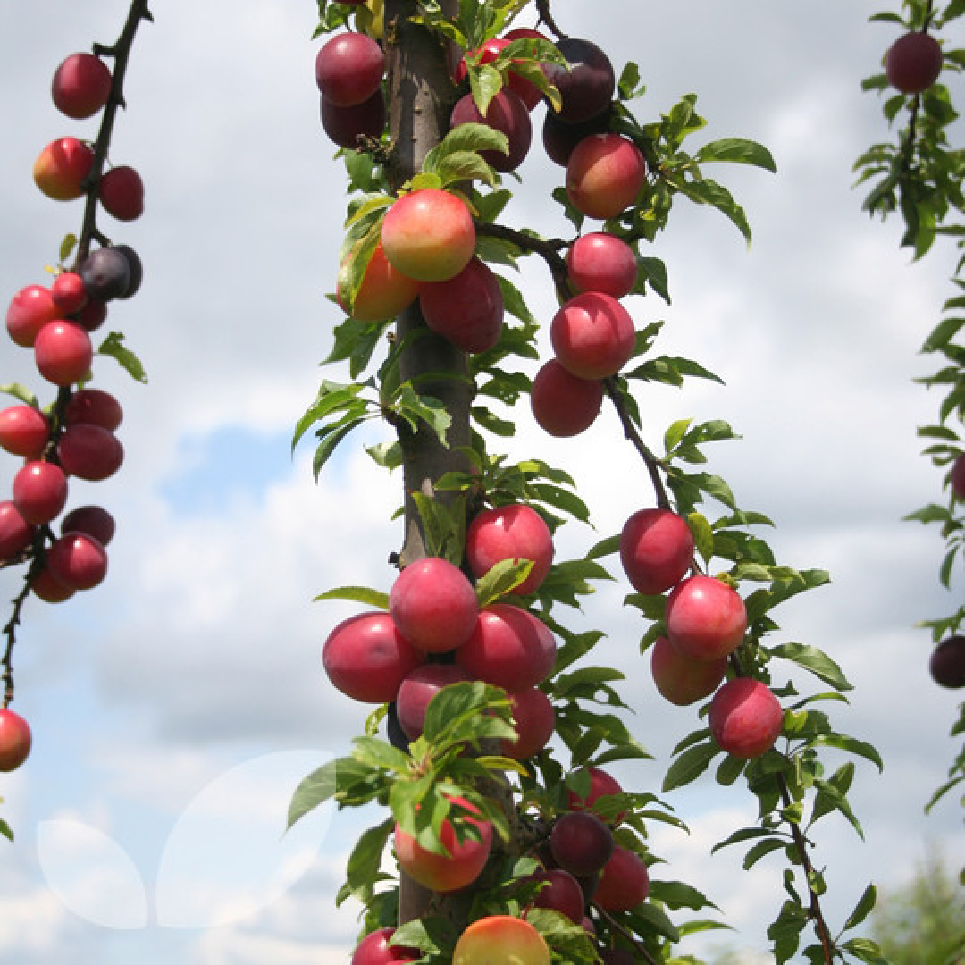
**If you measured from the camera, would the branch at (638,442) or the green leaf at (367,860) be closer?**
The green leaf is closer to the camera.

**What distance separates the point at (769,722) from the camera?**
83.8 centimetres or so.

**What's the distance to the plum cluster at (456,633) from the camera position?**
72.7 centimetres from the camera.

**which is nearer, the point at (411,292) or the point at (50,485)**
The point at (411,292) is closest.

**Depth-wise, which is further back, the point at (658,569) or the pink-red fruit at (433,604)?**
The point at (658,569) sits farther back.

